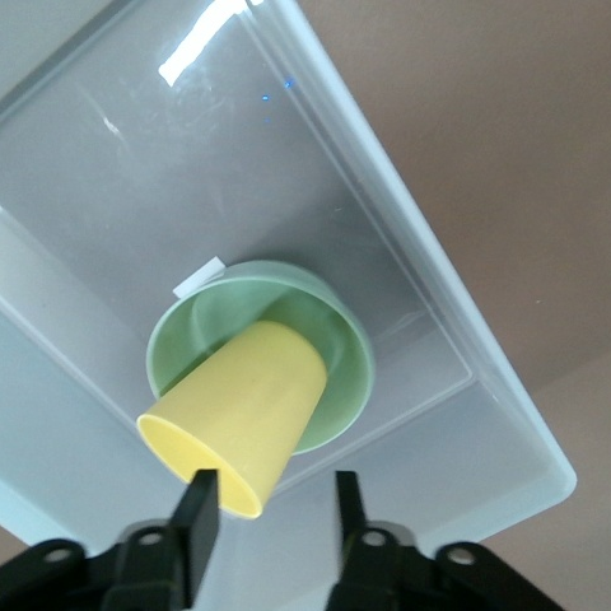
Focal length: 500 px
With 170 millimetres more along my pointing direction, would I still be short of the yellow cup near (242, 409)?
No.
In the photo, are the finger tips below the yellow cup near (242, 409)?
Yes.
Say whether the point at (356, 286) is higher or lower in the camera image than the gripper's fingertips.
Higher.
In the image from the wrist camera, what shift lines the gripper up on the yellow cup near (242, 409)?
21 millimetres left and 8 millimetres up.
